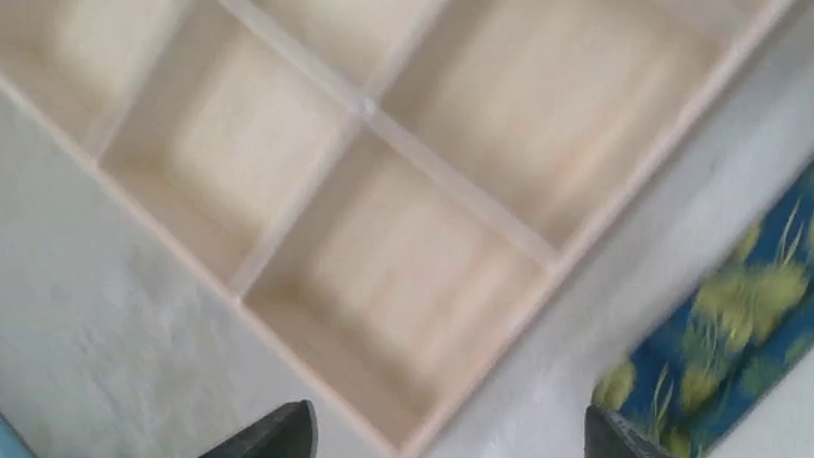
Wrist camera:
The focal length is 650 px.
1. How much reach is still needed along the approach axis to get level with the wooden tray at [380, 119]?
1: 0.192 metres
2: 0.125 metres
1: 0.192 metres
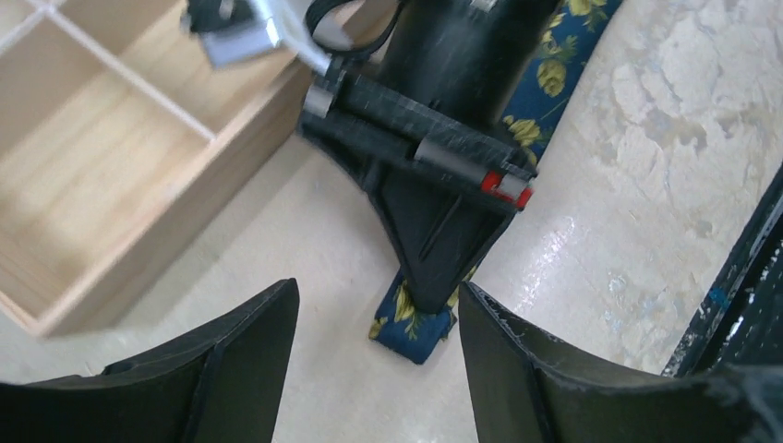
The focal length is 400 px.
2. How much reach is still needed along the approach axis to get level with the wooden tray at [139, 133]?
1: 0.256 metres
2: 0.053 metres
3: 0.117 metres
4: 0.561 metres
3: 0.117 metres
